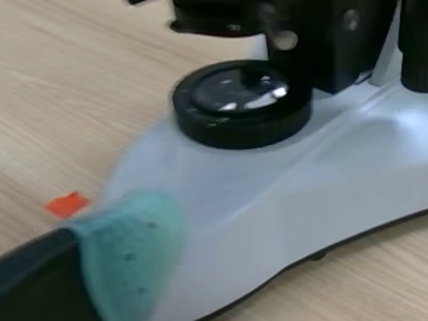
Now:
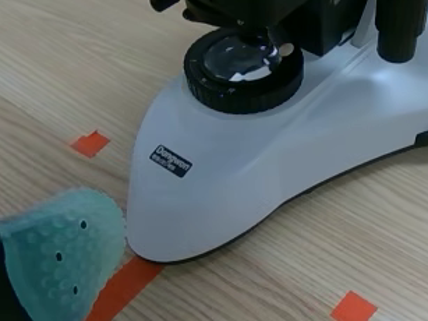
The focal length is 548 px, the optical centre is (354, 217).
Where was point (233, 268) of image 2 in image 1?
out of view
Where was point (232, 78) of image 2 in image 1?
[226, 107]
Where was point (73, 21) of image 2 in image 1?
[73, 88]
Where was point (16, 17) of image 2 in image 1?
[15, 85]
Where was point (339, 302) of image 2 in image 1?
out of view
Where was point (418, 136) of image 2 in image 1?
out of view
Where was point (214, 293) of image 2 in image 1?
out of view
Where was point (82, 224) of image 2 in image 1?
on the gripper
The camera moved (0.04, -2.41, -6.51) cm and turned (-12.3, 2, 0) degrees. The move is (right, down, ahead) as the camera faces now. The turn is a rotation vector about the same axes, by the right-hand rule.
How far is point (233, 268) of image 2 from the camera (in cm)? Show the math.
In image 1: out of view, so can't triangulate
Depth ≈ 31.8 cm
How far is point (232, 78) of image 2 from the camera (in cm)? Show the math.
In image 1: (226, 107)
Lens distortion: small
Without the rotation = (226, 107) rotated by (12.3, -2, 0) degrees = (196, -25)
Disparity in y = -25 − 78 = -103 px
Pixels from centre = -25 − 217 = -242 px
Depth = (focal length × move down − pixels from centre × move ahead) / disparity = (548 × (-2.41) − (-242) × (-6.51)) / (-103) = (-1320.68 − 1575.42) / (-103) = -2896.1 / (-103) = 28.1 cm
